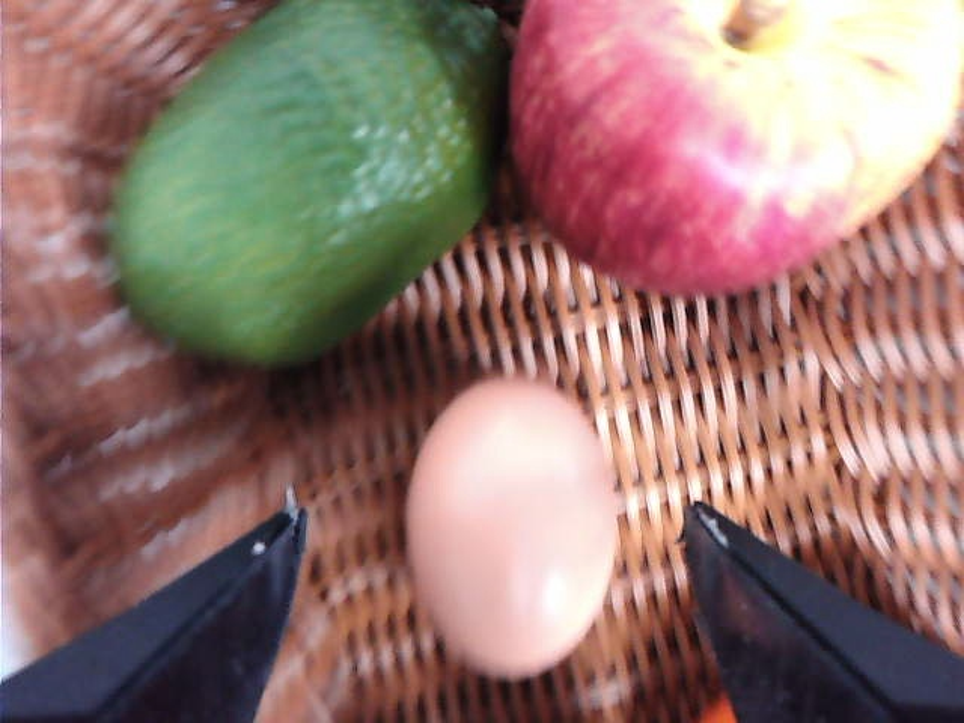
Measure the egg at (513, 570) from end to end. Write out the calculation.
Actual size ≈ 5.8 cm
Edges: (506, 379), (517, 677)
Apparent size = √((517 − 506)² + (677 − 379)²) = 298 px
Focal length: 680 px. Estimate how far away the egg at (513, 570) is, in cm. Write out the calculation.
Depth = focal length × actual size / apparent size = 680 × 5.8 / 298 = 13.2 cm
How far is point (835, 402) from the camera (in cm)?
16.0
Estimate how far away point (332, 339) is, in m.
0.129
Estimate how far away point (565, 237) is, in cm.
12.0
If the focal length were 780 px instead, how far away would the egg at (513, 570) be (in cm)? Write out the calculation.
Depth = focal length × actual size / apparent size = 780 × 5.8 / 298 = 15.2 cm
